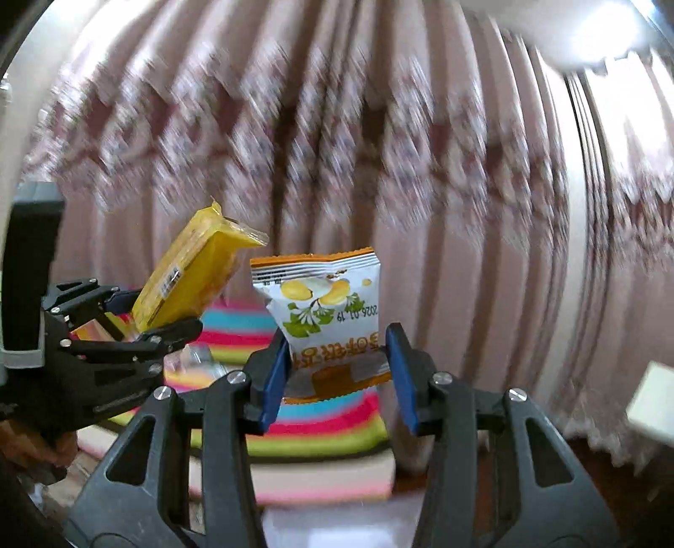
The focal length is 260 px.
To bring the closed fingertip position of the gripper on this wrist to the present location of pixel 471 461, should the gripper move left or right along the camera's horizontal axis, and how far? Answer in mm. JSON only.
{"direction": "right", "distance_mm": 32}

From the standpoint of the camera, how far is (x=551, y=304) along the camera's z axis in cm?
82.3

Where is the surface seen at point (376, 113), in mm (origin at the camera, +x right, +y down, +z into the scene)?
(115, -477, 714)

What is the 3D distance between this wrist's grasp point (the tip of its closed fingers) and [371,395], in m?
0.445

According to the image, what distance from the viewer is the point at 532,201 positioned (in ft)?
2.512

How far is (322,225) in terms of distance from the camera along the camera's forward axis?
0.735 meters

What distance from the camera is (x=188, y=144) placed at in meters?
0.650

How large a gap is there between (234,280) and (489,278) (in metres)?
0.853

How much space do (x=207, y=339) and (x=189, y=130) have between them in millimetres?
678

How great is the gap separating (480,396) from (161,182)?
946 millimetres

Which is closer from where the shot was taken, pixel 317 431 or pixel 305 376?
pixel 305 376

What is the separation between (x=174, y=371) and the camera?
0.572 m

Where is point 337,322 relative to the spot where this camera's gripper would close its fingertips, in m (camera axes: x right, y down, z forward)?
(-0.002, -0.010, -0.016)

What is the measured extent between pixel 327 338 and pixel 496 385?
1017 millimetres

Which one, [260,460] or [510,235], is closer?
[260,460]

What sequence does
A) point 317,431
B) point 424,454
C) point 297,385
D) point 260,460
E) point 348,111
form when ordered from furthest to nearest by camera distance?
point 424,454
point 348,111
point 317,431
point 260,460
point 297,385

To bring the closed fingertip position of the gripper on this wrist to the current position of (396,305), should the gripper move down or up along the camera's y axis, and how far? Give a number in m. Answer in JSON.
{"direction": "down", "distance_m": 0.084}

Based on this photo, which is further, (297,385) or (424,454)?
(424,454)

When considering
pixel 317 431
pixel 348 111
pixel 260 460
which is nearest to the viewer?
pixel 260 460

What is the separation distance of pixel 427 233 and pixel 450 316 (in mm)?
276

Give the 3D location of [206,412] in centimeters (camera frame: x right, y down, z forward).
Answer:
(-4.2, 4.6, 6.3)

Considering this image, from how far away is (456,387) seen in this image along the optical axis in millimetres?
75

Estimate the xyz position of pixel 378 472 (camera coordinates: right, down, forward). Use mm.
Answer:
(67, 361, 334)

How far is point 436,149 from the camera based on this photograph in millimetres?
757

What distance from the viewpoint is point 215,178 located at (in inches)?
28.53

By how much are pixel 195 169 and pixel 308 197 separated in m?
0.377

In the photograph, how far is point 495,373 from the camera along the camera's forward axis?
2.604ft
